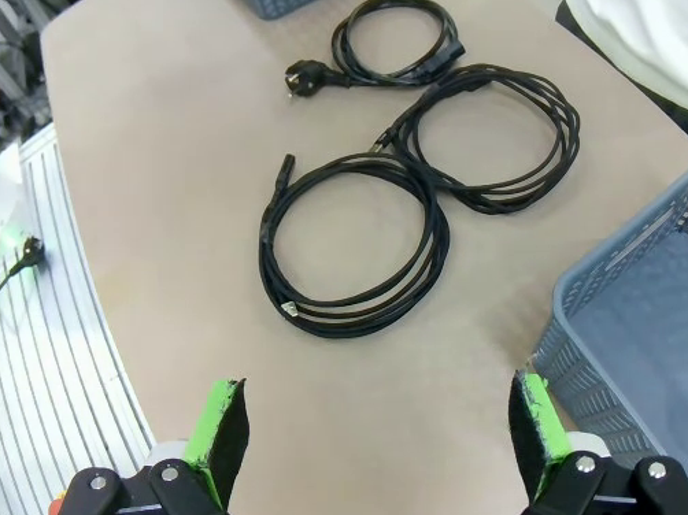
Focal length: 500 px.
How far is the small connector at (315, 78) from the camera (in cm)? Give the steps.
Actual size ≈ 6.7 cm
Edge pixels: (285, 78), (348, 78)
Size in the image = 348 - 285 = 63 px
Distance from the camera = focal length * actual size / size in the image = 500 * 6.7 / 63 = 53.2 cm
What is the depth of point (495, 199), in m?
0.440
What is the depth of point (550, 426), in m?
0.107
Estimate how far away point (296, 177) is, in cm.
47.1
